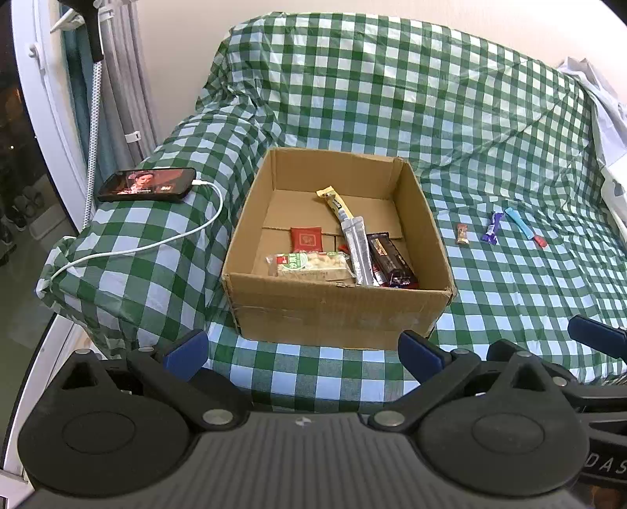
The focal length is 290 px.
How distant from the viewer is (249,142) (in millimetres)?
624

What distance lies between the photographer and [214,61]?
667 mm

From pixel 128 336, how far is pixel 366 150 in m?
0.690

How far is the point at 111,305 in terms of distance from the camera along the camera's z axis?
26.4cm

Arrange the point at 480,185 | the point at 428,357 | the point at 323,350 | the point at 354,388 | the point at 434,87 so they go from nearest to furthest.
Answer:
the point at 428,357
the point at 354,388
the point at 323,350
the point at 434,87
the point at 480,185

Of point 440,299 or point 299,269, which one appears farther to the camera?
point 299,269

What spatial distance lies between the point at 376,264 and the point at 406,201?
159 millimetres

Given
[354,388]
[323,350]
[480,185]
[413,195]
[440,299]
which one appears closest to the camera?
[440,299]

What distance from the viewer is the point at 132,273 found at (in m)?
0.296

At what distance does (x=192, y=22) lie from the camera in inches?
25.98

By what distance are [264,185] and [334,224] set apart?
0.492 feet

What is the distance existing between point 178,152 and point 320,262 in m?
0.327

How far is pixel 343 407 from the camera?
1.155ft

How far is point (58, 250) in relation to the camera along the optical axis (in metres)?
0.274

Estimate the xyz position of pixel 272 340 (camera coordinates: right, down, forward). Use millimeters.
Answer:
(-45, 111, 400)

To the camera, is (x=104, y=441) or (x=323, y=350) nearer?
(x=104, y=441)

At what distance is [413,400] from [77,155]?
1.172m

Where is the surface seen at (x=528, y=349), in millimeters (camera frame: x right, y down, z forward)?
(374, 148, 365)

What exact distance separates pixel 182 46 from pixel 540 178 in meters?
1.249

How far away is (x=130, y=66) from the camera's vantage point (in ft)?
2.230

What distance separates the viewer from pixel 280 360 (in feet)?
1.272

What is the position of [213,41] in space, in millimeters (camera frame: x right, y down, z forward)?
(-299, -719, 715)

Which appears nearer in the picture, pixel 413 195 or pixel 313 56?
pixel 413 195
